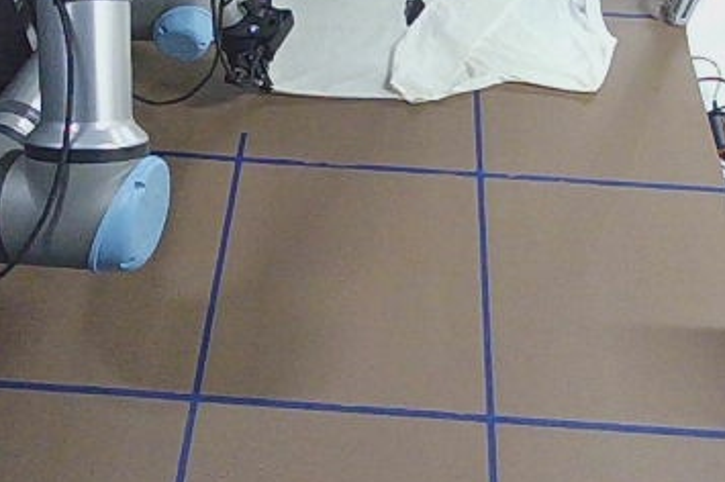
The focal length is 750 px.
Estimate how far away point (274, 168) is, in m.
1.241
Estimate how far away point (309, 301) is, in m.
1.104
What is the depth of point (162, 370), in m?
1.042
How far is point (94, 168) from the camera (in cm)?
69.4
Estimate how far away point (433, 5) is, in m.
1.455
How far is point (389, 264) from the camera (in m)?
1.140
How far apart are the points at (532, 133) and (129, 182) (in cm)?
79.2
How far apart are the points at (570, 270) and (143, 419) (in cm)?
64.9
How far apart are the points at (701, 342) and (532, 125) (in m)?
0.439
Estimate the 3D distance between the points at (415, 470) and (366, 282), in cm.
27.6
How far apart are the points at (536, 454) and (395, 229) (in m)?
0.382
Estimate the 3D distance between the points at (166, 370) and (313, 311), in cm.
22.0
